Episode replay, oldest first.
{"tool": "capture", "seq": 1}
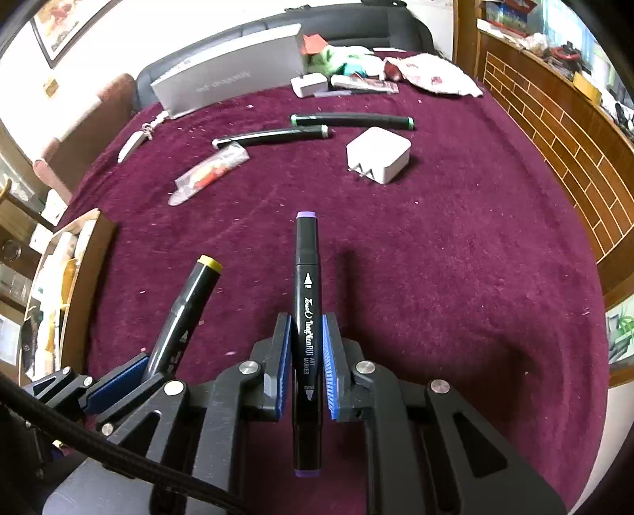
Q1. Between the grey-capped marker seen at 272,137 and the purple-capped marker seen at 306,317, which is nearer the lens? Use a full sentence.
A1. Looking at the purple-capped marker seen at 306,317 and the grey-capped marker seen at 272,137, the camera sits closer to the purple-capped marker.

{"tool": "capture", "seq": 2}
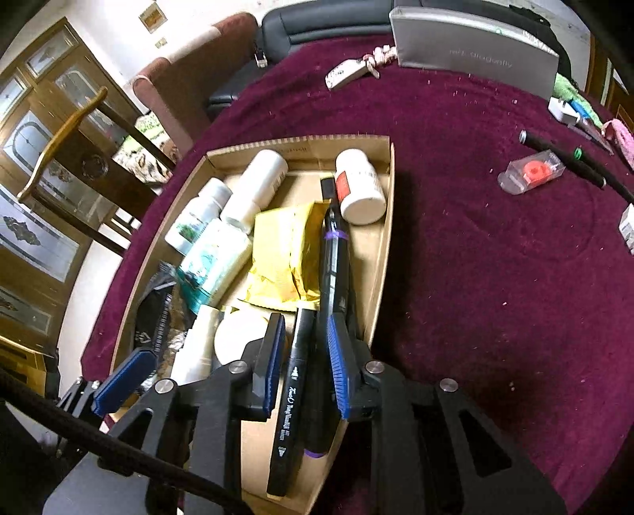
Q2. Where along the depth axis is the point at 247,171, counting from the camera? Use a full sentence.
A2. From the viewpoint of this photo, the point at 247,171 is 20.9 centimetres away.

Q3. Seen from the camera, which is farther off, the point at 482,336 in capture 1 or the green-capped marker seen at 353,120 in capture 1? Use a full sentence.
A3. Comparing the point at 482,336 in capture 1 with the green-capped marker seen at 353,120 in capture 1, the object at greater depth is the green-capped marker seen at 353,120 in capture 1.

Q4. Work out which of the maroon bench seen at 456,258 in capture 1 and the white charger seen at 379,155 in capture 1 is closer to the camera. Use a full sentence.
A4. Comparing the maroon bench seen at 456,258 in capture 1 and the white charger seen at 379,155 in capture 1, the smaller distance from the camera belongs to the maroon bench.

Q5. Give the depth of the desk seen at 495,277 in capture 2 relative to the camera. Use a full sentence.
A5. Seen from the camera, the desk seen at 495,277 in capture 2 lies at a depth of 13.7 centimetres.

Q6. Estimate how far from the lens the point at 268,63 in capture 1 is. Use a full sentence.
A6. The camera is separated from the point at 268,63 in capture 1 by 30.2 centimetres.

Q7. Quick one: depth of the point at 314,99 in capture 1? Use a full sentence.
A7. The distance between the lens and the point at 314,99 in capture 1 is 30.7 centimetres.

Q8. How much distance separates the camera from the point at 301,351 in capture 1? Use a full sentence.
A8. The point at 301,351 in capture 1 has a depth from the camera of 10.7 centimetres.

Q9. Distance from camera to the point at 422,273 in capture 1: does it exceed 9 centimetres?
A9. Yep

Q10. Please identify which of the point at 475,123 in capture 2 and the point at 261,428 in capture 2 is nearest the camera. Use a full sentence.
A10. Looking at the point at 475,123 in capture 2 and the point at 261,428 in capture 2, the camera sits closer to the point at 261,428 in capture 2.

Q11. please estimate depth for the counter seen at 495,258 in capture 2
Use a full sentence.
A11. From the lens, the counter seen at 495,258 in capture 2 is about 14.3 centimetres away.

